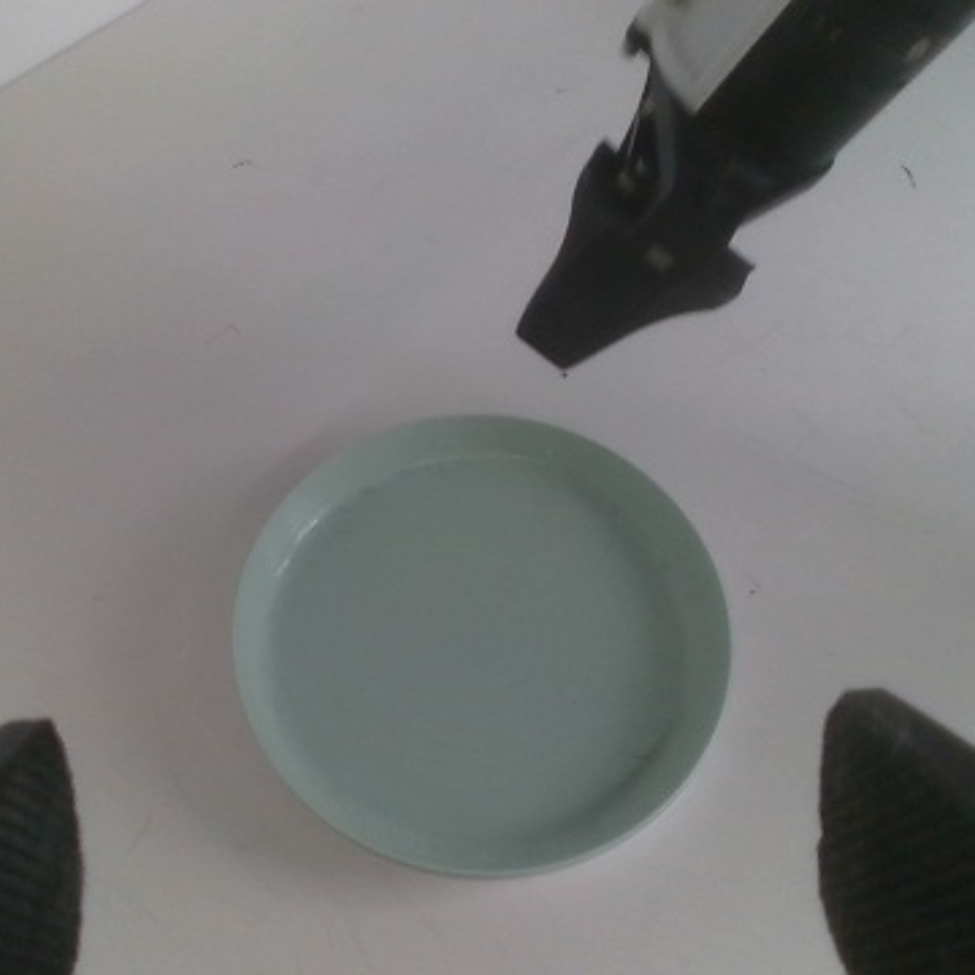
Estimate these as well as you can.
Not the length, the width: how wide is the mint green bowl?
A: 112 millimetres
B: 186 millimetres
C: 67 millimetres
B

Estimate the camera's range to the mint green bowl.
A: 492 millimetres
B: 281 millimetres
A

